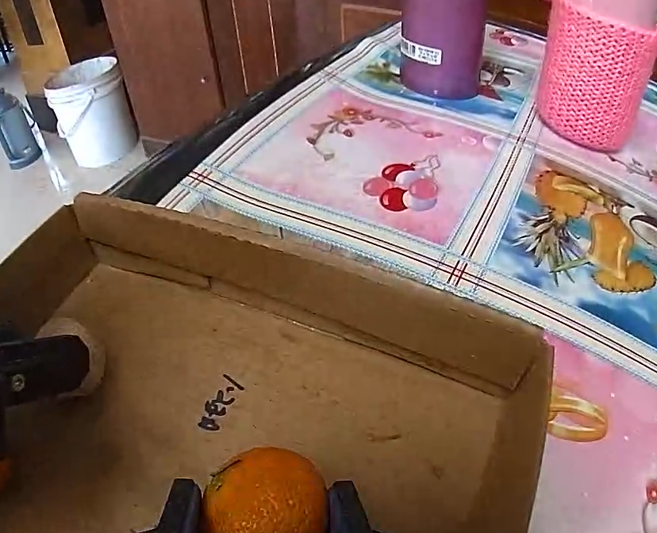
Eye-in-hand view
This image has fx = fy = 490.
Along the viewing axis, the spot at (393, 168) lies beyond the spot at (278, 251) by 10.4 centimetres.
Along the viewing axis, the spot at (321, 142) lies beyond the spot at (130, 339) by 11.3 centimetres.
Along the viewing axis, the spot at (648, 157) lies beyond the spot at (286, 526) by 21.3 centimetres.
